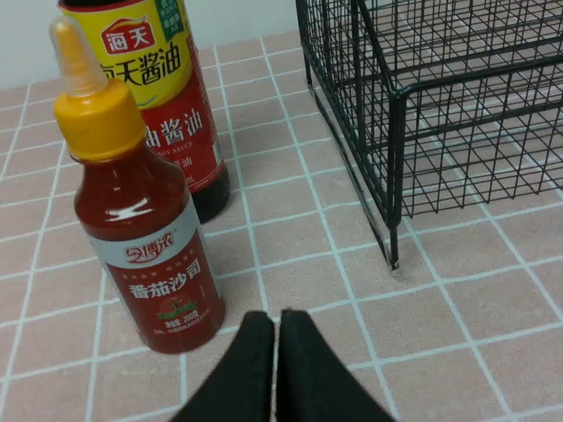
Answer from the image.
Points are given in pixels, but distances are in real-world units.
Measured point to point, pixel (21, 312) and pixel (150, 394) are 0.106 m apart.
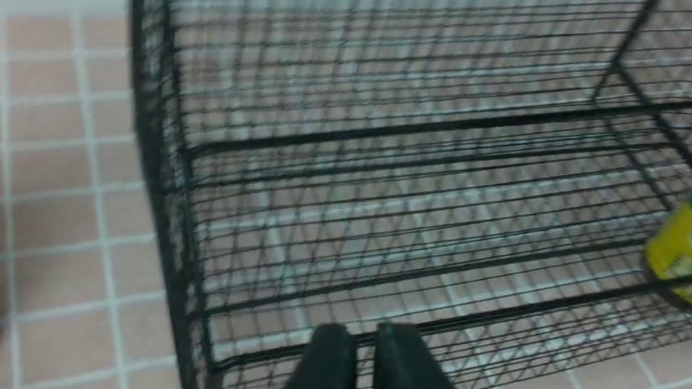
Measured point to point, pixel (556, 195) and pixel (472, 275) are 0.099 m apart.
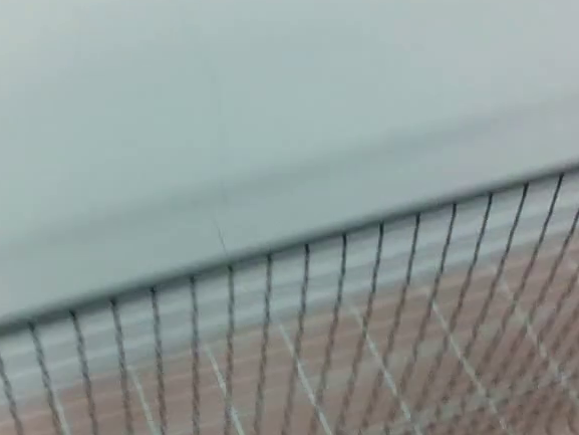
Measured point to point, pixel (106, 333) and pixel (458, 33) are 0.237 m apart.
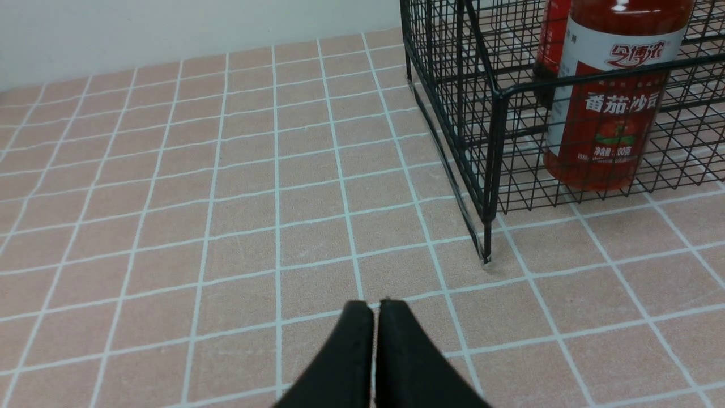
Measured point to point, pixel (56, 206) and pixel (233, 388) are 0.224 m apart.
